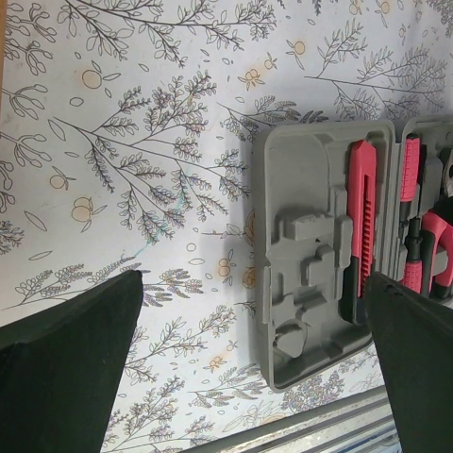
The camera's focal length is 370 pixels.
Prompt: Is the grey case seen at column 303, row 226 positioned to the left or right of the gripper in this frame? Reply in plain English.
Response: Aligning the TCP with the grey case seen at column 303, row 226 requires a shift to the right.

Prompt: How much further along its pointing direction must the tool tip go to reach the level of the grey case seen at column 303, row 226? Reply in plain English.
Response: For the fingertips to be even with the grey case seen at column 303, row 226, the arm must advance 87 mm.

